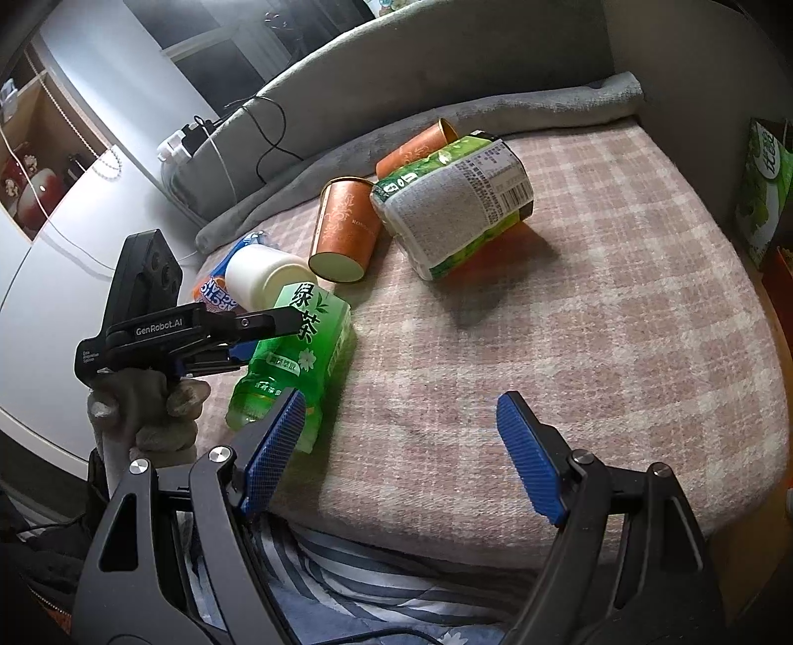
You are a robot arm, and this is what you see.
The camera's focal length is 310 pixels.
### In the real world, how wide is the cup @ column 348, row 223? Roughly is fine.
6 cm

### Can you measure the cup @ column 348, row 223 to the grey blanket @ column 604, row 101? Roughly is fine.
31 cm

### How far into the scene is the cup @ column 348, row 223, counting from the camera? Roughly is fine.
26 cm

